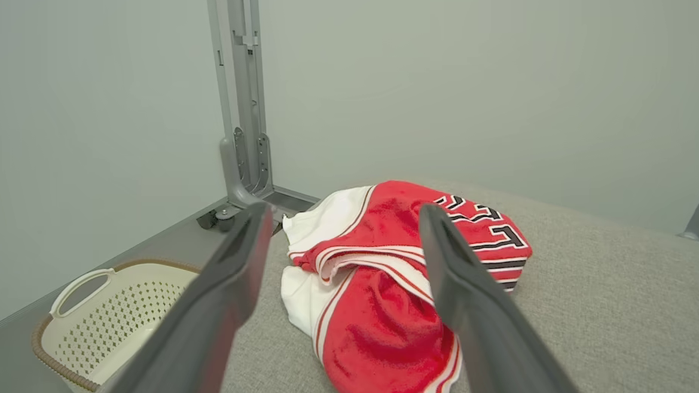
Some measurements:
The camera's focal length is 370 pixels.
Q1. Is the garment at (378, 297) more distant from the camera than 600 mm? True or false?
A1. false

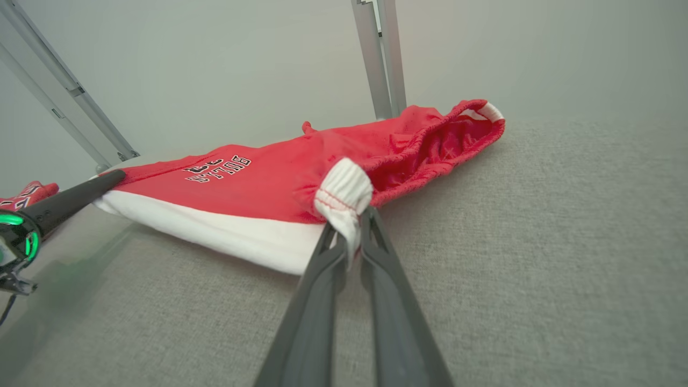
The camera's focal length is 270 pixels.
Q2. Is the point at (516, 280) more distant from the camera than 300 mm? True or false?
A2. false

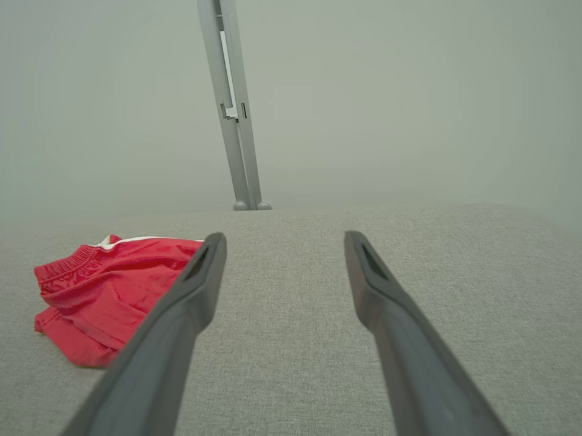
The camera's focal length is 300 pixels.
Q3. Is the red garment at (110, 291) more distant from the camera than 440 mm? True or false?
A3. false

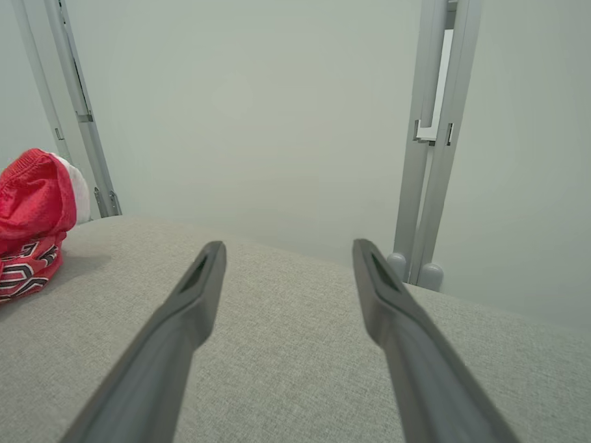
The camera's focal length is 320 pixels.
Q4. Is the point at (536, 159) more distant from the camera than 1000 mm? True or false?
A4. false

